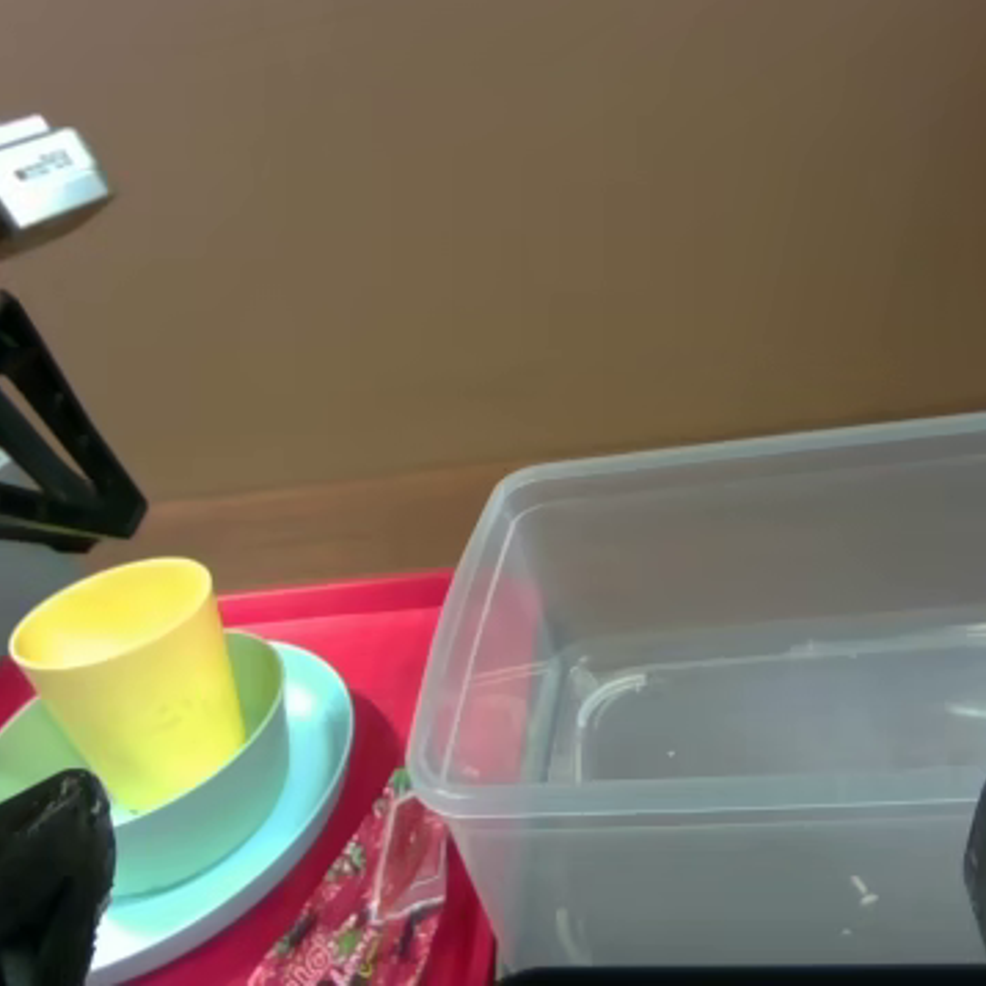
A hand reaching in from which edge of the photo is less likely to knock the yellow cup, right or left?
Right
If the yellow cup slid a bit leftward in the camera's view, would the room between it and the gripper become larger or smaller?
Larger
